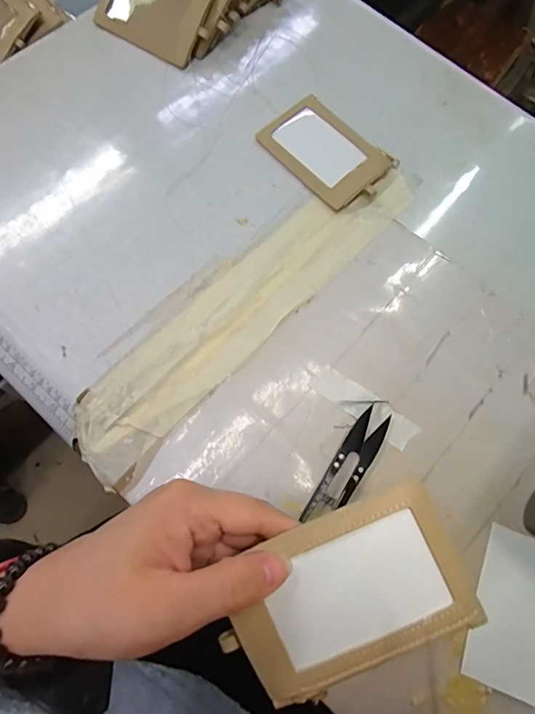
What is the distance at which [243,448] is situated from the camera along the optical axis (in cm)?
33.0

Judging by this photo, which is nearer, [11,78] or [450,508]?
[450,508]

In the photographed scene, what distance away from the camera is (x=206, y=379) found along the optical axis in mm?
339

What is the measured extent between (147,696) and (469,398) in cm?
31.3

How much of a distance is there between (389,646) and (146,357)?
24.5cm

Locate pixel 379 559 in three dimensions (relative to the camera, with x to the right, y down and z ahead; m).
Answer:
(0.052, 0.095, 0.204)

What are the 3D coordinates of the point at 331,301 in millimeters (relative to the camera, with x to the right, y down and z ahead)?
(53, -46, 364)

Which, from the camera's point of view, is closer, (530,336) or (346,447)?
(346,447)

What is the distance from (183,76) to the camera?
431 mm

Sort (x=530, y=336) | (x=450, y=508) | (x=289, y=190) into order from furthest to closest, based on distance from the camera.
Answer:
(x=289, y=190), (x=530, y=336), (x=450, y=508)

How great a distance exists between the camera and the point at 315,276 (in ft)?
1.212

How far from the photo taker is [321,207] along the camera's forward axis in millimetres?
393

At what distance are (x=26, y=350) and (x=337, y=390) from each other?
246mm

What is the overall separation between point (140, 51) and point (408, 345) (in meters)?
0.388

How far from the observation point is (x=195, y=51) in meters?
0.429

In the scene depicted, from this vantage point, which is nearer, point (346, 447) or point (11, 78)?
point (346, 447)

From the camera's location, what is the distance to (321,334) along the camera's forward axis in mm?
358

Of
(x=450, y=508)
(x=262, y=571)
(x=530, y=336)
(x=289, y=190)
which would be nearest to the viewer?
(x=262, y=571)

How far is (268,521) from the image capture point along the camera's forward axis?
0.213 m

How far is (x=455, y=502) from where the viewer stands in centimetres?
31.8

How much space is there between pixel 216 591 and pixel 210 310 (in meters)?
0.223

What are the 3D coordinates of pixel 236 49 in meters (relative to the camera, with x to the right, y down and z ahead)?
(-0.032, -0.314, 0.446)

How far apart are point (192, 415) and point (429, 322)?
20.4cm
